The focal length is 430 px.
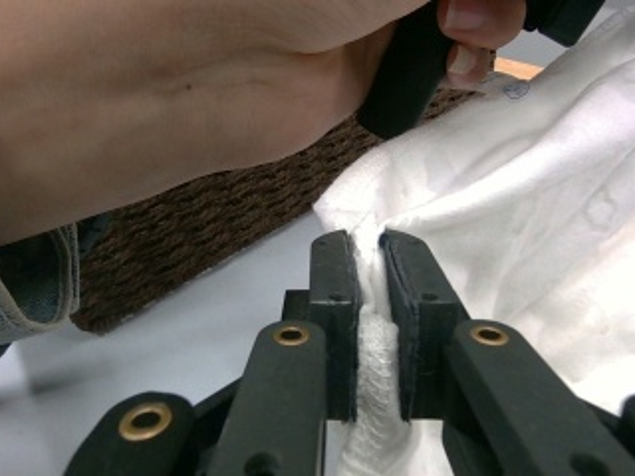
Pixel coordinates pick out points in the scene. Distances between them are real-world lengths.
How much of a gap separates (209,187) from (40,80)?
0.158 meters

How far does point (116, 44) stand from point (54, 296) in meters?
0.071

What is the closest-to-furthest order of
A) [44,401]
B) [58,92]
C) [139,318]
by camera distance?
[58,92] < [44,401] < [139,318]

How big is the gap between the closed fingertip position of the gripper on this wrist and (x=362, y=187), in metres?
0.024

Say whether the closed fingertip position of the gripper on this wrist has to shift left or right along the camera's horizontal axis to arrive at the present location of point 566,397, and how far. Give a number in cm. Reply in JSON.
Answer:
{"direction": "right", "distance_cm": 2.0}

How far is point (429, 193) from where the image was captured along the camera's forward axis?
0.131 metres

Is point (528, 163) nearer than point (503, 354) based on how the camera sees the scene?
No

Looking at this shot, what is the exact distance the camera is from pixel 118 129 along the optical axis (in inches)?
3.90

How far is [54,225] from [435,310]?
94 mm

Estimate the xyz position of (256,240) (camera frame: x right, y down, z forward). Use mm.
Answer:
(-40, 2, 292)

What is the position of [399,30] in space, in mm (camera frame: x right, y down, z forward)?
(28, -71, 147)

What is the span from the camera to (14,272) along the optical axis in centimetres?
11.8

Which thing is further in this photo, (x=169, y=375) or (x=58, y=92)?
(x=169, y=375)

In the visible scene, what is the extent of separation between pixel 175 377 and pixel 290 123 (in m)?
0.157

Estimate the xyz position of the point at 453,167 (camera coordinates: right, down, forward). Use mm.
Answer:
(43, -22, 136)

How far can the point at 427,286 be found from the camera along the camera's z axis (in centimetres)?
7.8

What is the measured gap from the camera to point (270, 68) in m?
0.108

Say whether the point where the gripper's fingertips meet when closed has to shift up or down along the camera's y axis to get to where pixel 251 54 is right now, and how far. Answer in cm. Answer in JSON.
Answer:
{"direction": "up", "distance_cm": 5.0}

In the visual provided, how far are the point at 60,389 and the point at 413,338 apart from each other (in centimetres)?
21.9

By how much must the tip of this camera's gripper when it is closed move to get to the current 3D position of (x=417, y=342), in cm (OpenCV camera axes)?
(0.6, 1.2, -3.8)

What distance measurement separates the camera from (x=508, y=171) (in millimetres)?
125

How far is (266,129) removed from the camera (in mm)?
117

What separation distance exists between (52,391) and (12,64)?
0.195 metres

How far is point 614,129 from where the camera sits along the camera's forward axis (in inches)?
5.40

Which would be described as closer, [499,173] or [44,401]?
[499,173]

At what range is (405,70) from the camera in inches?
5.99

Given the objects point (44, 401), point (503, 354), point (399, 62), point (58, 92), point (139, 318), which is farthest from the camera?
point (139, 318)
